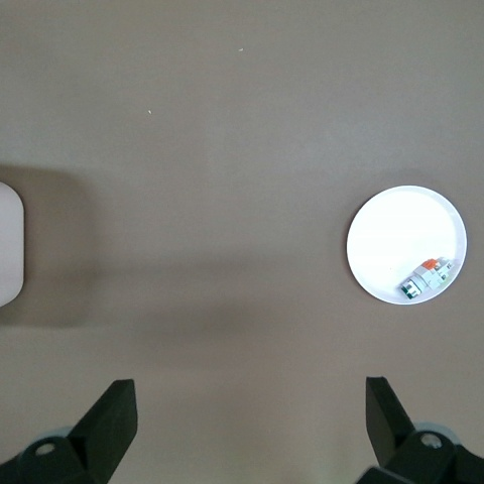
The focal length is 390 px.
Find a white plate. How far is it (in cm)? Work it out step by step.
Pixel: (407, 226)
Opposite edges: (347, 245), (466, 245)
Span in pixels = 466 - 347 = 119 px
Real span ≈ 18.4 cm
Distance from the camera = focal length * real span / span in pixels = 390 * 18.4 / 119 = 60.3 cm
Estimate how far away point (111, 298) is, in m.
0.631
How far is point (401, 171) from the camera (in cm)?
60.2
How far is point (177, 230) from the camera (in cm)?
61.7
